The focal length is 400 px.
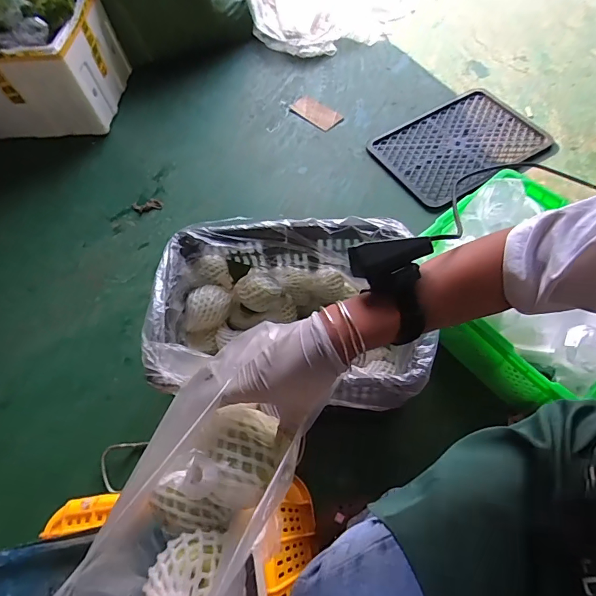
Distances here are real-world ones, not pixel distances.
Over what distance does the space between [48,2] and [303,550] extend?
175.8cm

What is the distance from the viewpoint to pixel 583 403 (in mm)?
468

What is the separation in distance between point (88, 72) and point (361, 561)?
164.6 centimetres

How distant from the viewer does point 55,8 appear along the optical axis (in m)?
1.351

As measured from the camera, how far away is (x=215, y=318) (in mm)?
849

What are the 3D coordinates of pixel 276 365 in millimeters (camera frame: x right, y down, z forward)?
(-19, 59, 349)

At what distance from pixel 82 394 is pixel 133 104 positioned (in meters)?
1.188

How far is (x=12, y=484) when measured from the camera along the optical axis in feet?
2.973

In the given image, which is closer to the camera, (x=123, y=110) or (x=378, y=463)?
(x=378, y=463)

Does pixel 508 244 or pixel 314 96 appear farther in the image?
pixel 314 96

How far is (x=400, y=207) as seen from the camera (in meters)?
1.209

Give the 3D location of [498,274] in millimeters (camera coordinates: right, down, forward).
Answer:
(190, -23, 376)

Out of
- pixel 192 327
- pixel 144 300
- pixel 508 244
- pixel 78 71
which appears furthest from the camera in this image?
pixel 78 71

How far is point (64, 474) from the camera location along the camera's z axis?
90.1 cm

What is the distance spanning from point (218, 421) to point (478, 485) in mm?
292

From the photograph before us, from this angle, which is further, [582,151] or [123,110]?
[123,110]

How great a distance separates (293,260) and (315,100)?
0.872m

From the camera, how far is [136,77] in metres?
1.694

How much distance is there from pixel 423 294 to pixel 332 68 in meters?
1.535

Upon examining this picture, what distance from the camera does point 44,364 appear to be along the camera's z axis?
1042 millimetres

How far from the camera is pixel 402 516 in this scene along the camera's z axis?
42.3 cm

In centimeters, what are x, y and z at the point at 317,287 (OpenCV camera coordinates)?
(4.4, -2.4, 90.7)

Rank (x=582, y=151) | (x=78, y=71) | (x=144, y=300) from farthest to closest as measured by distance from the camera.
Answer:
1. (x=78, y=71)
2. (x=582, y=151)
3. (x=144, y=300)
